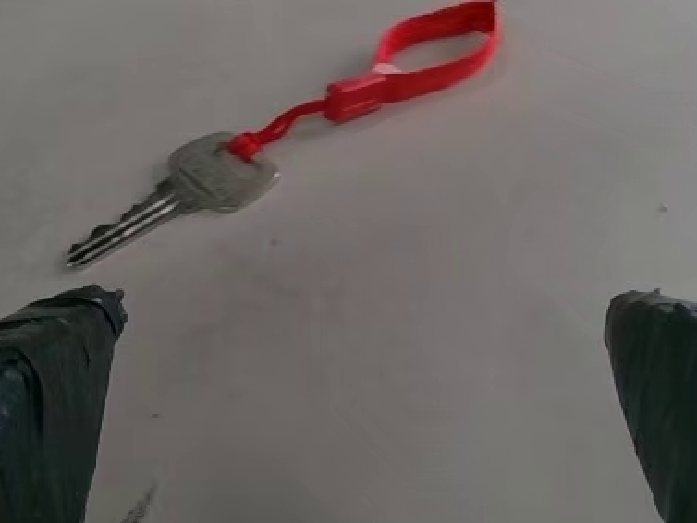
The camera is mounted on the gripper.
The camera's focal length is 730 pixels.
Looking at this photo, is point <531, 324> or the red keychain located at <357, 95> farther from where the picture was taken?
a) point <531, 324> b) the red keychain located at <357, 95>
b

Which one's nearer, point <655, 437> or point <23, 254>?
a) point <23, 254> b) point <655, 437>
b

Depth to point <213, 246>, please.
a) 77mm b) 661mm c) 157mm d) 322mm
c

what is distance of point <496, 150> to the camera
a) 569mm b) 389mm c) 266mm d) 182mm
d

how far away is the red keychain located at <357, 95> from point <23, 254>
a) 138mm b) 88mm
b

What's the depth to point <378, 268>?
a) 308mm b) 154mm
b

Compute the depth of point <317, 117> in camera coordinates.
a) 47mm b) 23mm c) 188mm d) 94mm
c

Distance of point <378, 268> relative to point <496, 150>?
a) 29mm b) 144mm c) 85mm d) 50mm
d

